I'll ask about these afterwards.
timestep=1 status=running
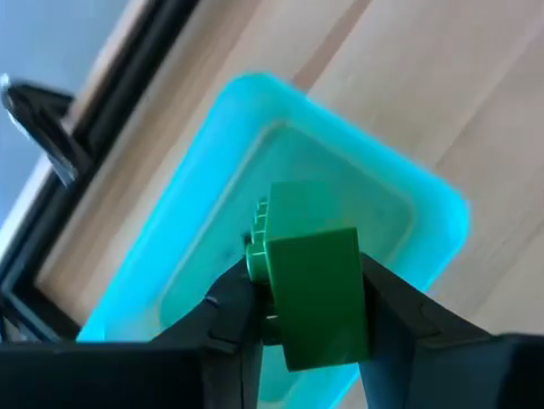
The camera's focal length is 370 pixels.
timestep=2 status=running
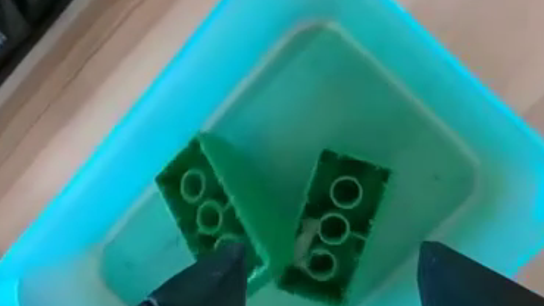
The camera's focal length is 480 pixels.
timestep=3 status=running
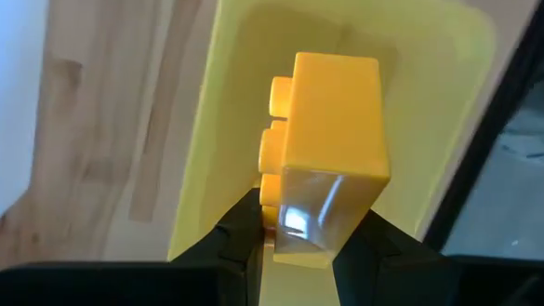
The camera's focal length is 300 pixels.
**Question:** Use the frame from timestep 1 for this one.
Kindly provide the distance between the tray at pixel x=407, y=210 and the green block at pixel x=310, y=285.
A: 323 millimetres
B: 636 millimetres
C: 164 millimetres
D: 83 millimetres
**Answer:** C: 164 millimetres

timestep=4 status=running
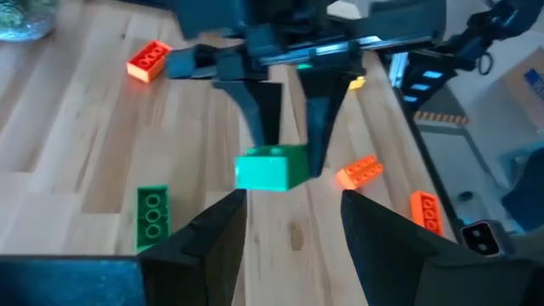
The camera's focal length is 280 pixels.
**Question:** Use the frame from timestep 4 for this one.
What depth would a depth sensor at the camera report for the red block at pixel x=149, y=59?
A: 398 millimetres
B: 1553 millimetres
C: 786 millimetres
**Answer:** A: 398 millimetres

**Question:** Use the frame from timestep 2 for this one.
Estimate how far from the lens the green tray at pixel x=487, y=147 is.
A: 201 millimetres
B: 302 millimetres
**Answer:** A: 201 millimetres

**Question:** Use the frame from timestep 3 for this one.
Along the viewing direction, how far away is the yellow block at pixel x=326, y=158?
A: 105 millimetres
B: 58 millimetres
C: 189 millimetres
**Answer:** B: 58 millimetres

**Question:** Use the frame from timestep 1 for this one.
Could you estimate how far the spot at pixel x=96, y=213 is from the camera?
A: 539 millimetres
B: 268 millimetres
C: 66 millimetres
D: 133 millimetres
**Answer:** B: 268 millimetres

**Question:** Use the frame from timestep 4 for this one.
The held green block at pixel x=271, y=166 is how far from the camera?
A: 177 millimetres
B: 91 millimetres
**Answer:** A: 177 millimetres

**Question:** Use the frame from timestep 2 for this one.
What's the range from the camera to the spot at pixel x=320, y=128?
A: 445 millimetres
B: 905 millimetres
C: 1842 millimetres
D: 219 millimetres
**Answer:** D: 219 millimetres

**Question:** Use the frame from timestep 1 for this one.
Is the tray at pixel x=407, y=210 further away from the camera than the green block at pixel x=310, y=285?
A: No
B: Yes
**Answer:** B: Yes

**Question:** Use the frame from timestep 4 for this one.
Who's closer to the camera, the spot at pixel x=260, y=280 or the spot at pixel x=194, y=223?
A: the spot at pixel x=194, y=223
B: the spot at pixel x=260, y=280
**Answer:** A: the spot at pixel x=194, y=223

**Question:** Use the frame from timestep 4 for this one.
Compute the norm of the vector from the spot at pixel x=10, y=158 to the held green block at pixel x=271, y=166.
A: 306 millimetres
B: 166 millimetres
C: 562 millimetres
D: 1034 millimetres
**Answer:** A: 306 millimetres

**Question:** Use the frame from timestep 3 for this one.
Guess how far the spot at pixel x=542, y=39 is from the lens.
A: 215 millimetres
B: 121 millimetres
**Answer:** A: 215 millimetres

